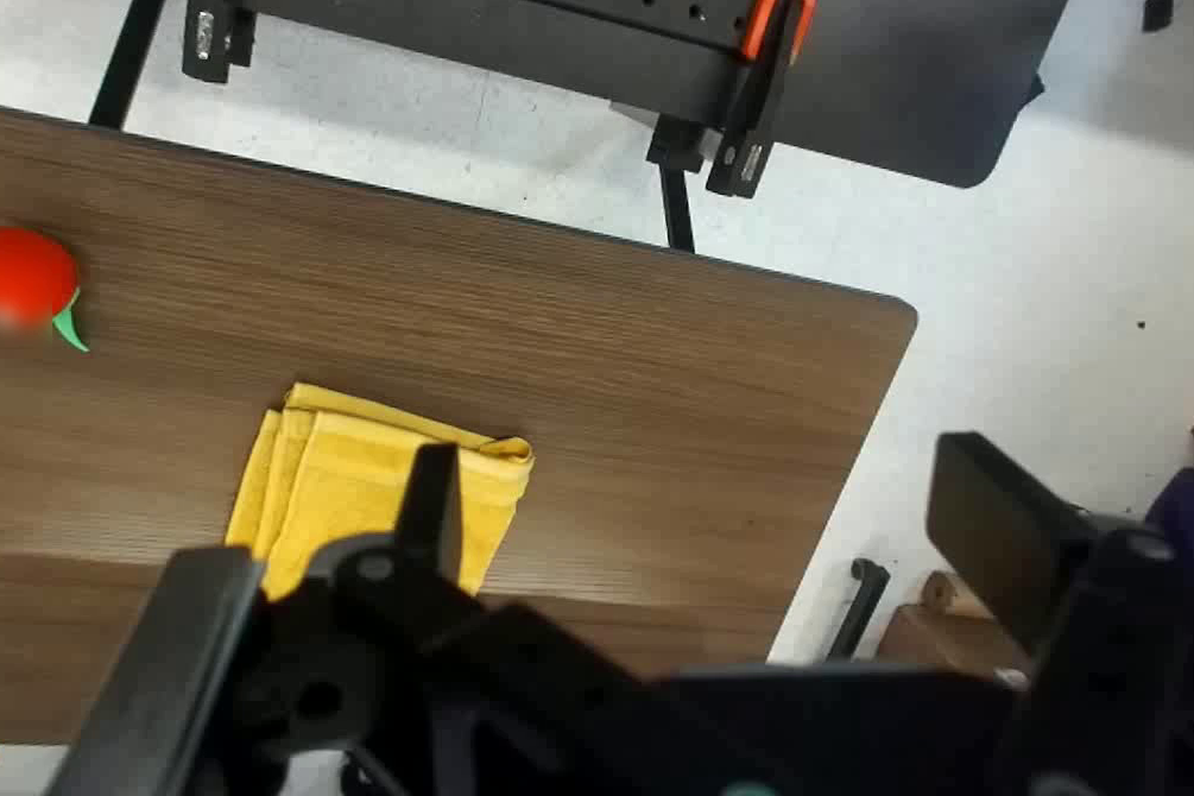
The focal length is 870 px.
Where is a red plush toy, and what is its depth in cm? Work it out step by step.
Pixel: (18, 279)
Opposite edges: (15, 330), (42, 233)
Size in pixels = sqrt((42 - 15)^2 + (330 - 233)^2) = 101 px
Real size: about 5.3 cm
Depth = focal length * real size / size in pixels = 870 * 5.3 / 101 = 45.7 cm
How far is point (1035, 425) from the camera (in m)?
1.57
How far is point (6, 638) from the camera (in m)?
0.59
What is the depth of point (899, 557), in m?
1.65
